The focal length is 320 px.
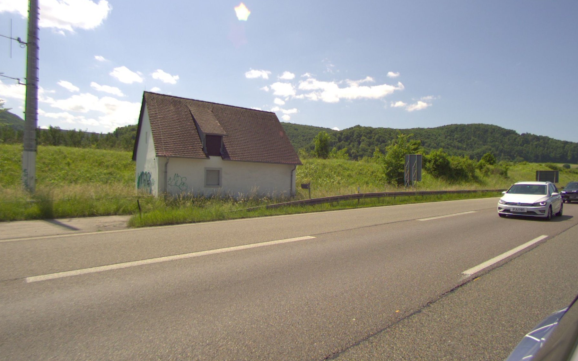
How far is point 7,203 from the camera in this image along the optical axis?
12.4 meters

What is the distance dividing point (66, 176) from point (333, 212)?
20.7m

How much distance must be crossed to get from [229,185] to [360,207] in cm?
860

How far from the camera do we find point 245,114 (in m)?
24.5

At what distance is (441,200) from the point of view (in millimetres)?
24363

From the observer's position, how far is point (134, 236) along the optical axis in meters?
8.40

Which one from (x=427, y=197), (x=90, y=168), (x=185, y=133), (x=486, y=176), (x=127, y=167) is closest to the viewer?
(x=185, y=133)

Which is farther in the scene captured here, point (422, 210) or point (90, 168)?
point (90, 168)

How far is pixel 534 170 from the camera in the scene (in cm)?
7552

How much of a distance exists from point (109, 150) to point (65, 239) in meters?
25.0

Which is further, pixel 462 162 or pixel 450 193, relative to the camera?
pixel 462 162

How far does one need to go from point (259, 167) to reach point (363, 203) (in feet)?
25.3

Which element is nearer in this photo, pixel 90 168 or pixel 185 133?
pixel 185 133

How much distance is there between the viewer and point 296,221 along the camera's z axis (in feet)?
38.0

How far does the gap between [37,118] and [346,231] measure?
17.0m

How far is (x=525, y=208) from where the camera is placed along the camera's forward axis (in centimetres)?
1329

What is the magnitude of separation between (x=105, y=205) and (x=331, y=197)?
36.6 ft

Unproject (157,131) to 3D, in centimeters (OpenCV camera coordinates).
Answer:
(-789, -285, 1881)

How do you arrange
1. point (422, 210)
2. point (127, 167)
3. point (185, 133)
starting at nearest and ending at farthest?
point (422, 210) → point (185, 133) → point (127, 167)

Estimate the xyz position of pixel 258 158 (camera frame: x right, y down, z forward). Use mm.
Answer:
(-2124, -1480, 21708)

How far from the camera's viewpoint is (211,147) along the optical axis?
20051 millimetres

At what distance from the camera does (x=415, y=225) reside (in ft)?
35.0

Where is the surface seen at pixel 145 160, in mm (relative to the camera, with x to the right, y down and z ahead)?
(-9450, -1288, 20752)
